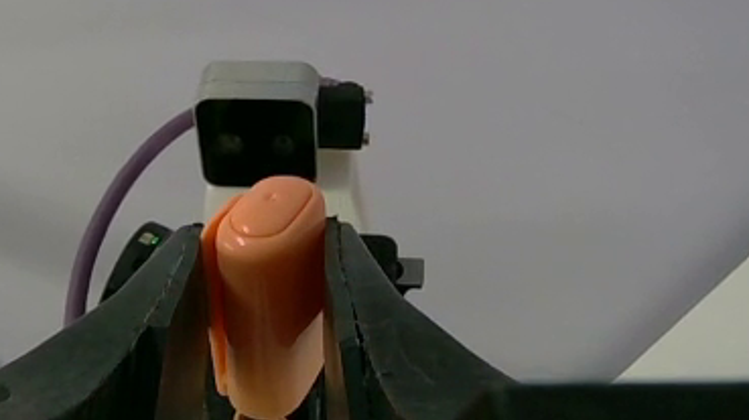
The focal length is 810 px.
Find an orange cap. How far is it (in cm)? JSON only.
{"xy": [262, 244], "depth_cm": 13.2}
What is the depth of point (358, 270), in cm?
11.6
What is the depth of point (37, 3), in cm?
68.6
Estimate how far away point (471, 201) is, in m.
0.67
